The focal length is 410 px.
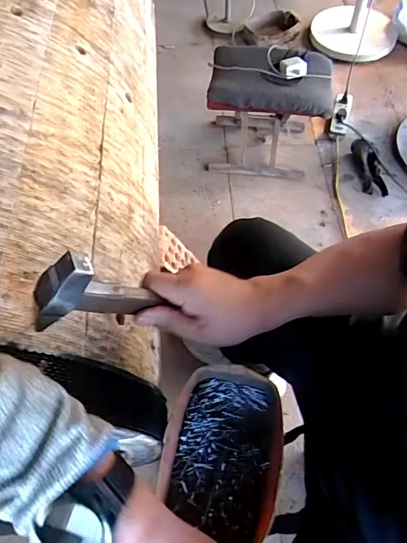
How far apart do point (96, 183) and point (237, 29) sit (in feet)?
4.745

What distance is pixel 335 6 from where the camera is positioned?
1.633 meters

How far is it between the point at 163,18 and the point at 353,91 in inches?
32.36

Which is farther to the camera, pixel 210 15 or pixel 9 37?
pixel 210 15

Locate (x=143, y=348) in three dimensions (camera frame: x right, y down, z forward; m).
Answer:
(-0.071, 0.091, 0.486)

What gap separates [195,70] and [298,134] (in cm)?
50.2

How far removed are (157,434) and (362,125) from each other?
1.246m

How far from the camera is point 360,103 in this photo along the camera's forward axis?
4.593ft

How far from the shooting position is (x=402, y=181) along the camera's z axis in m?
1.234

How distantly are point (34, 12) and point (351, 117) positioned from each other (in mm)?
1097

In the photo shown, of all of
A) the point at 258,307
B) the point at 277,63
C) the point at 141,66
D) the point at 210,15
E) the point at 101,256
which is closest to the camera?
the point at 258,307

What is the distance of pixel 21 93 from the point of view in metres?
0.473

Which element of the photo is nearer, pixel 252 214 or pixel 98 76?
pixel 98 76

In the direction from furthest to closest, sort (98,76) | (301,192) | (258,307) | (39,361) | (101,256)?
(301,192)
(98,76)
(101,256)
(258,307)
(39,361)

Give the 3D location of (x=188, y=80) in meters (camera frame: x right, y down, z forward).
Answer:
(-0.057, -0.711, 1.543)

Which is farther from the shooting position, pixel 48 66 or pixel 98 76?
pixel 98 76

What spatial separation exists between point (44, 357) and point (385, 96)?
1475mm

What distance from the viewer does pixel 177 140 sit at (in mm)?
1359

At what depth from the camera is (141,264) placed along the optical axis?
543mm

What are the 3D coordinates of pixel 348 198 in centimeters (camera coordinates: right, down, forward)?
(42.9, -21.5, 122.4)

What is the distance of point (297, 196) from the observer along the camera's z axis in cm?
119.9

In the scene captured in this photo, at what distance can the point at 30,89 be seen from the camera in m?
0.482

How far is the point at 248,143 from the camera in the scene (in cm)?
133.4
